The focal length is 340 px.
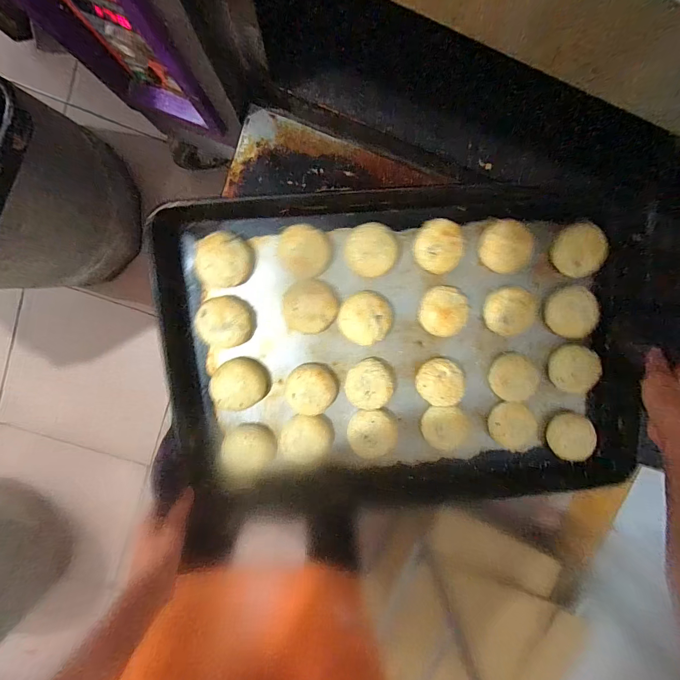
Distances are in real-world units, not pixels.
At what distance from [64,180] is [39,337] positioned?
0.520 m

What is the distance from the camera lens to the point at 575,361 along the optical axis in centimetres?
46.1

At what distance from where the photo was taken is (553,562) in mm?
898

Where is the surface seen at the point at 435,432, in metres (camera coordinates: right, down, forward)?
(0.130, 0.126, 0.464)

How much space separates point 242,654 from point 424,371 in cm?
43.9

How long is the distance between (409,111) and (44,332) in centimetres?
100.5

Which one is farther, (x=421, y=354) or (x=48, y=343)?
(x=48, y=343)

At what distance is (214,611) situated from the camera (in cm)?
48.9

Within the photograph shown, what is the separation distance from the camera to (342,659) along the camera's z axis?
435 mm

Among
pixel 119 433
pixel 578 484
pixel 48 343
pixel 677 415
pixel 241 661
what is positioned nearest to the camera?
pixel 677 415

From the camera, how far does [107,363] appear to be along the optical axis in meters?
1.022

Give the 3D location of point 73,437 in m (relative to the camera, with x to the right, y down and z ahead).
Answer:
(-0.804, 0.295, 1.031)

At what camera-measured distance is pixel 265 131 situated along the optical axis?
428mm

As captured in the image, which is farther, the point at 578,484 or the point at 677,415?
the point at 578,484

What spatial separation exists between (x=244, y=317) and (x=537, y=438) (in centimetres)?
44.9

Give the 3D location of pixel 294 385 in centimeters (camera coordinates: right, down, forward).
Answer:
(-6.0, 5.9, 44.4)

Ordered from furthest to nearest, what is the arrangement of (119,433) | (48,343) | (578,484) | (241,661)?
1. (119,433)
2. (48,343)
3. (578,484)
4. (241,661)

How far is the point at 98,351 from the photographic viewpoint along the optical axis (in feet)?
3.280

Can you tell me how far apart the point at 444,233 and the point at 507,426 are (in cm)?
27.8

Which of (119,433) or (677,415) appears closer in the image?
(677,415)

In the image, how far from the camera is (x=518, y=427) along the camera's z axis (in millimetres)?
478

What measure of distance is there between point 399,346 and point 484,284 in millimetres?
140

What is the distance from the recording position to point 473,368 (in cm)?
48.2
